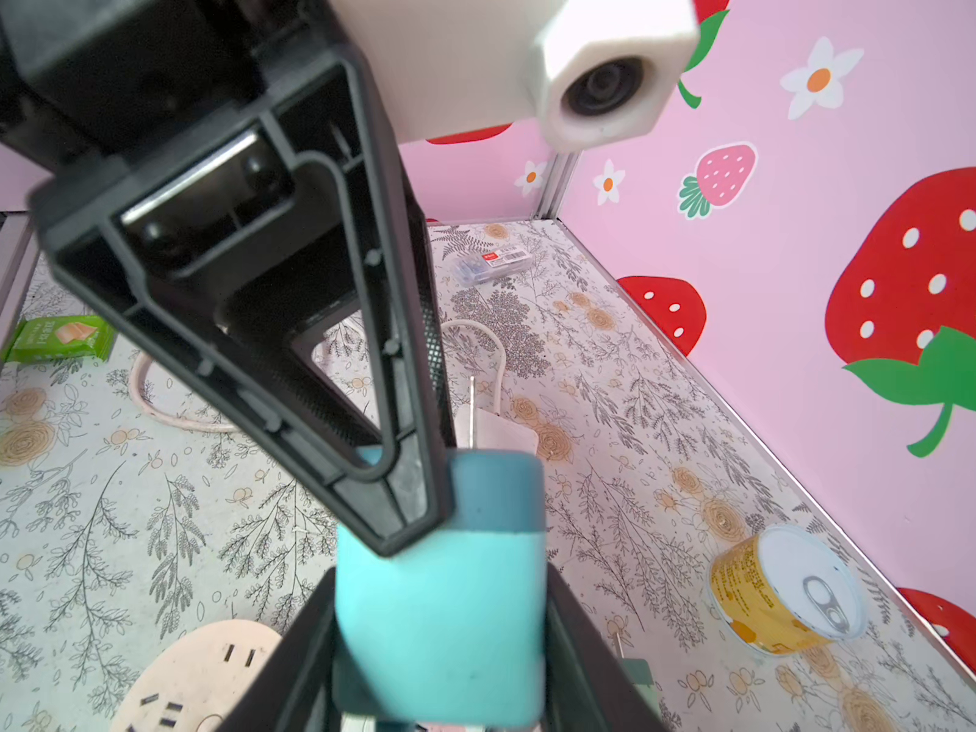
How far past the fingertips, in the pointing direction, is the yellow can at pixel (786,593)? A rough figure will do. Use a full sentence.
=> The fingertips would draw even with the yellow can at pixel (786,593) after a forward move of 0.12 meters.
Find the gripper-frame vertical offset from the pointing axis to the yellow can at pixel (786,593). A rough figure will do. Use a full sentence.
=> In the gripper's own frame, the vertical correction needed to align with the yellow can at pixel (786,593) is 0.18 meters down.
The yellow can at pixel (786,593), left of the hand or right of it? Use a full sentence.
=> In the photo, the yellow can at pixel (786,593) is found to the right of the gripper.
